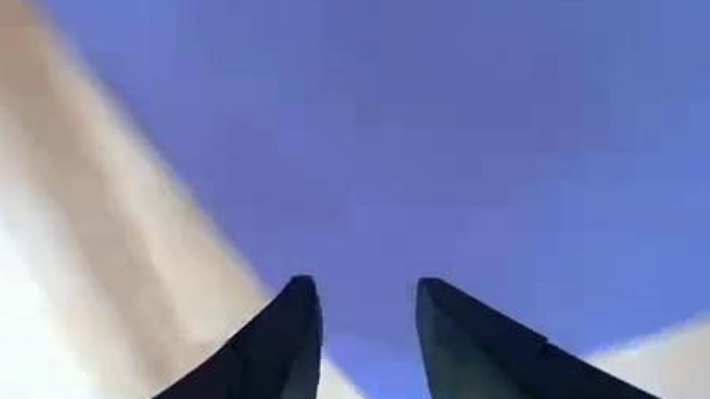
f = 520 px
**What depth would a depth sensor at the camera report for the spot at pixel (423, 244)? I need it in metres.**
0.15

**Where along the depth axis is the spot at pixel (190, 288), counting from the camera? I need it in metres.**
0.16

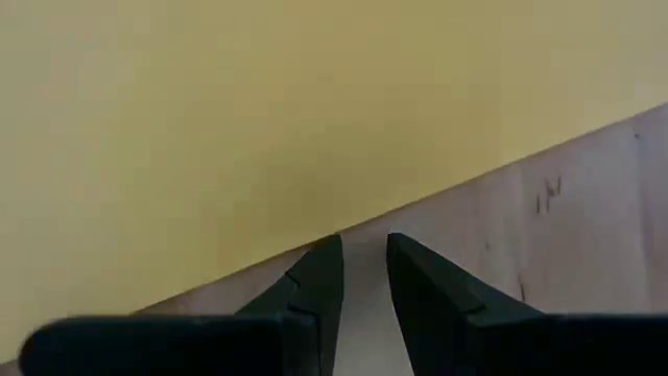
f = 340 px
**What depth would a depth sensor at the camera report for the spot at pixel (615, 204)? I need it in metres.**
0.10

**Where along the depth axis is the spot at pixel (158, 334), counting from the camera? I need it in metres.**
0.03

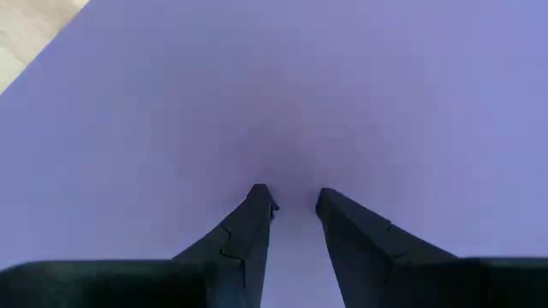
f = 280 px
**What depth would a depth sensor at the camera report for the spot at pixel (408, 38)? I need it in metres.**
0.11

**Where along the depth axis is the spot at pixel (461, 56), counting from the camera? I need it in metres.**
0.11

